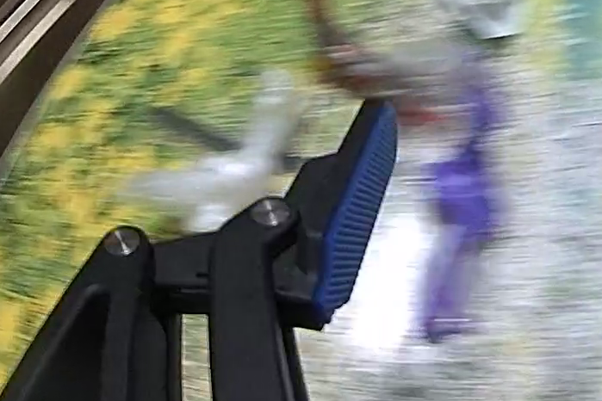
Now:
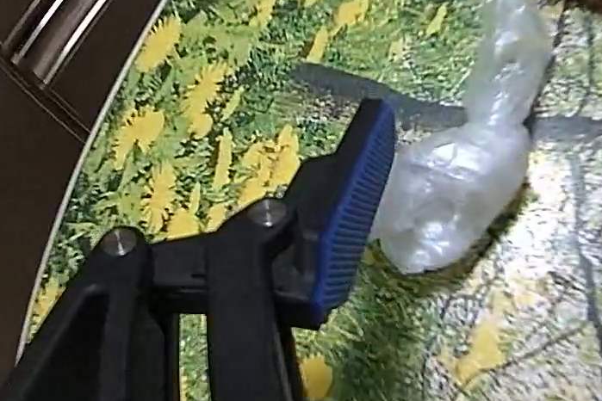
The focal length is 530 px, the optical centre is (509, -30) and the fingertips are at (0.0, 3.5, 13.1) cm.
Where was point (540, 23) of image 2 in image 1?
[296, 96]
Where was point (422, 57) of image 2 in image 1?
[234, 109]
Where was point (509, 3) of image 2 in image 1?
[276, 79]
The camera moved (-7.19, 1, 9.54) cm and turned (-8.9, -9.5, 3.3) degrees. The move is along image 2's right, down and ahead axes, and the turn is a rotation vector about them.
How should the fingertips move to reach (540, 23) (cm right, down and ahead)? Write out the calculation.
Same point in image 1: (296, 96)
Lens distortion: too large to triangulate
Depth by eye: about 16.9 cm
Right of the camera = (x - centre x) * depth / focal length = (540 - 509) * 16.9 / 530 = 1.0 cm
Down from the camera = (y - centre y) * depth / focal length = (23 - (-30)) * 16.9 / 530 = 1.7 cm
Offset = (right, down, depth) - fingertips = (1.0, 1.7, 16.9) - (0.0, 3.5, 13.1) = (1.0, -1.8, 3.8) cm
Is that point where the fingertips would close? no
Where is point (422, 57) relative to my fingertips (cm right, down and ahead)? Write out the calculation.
Same point in image 1: (234, 109)
Lens distortion: too large to triangulate
Depth by eye: about 19.0 cm
Right of the camera = (x - centre x) * depth / focal length = (422 - 509) * 19.0 / 530 = -3.1 cm
Down from the camera = (y - centre y) * depth / focal length = (57 - (-30)) * 19.0 / 530 = 3.1 cm
Offset = (right, down, depth) - fingertips = (-3.1, 3.1, 19.0) - (0.0, 3.5, 13.1) = (-3.1, -0.4, 5.9) cm
Is that point where the fingertips would close? no
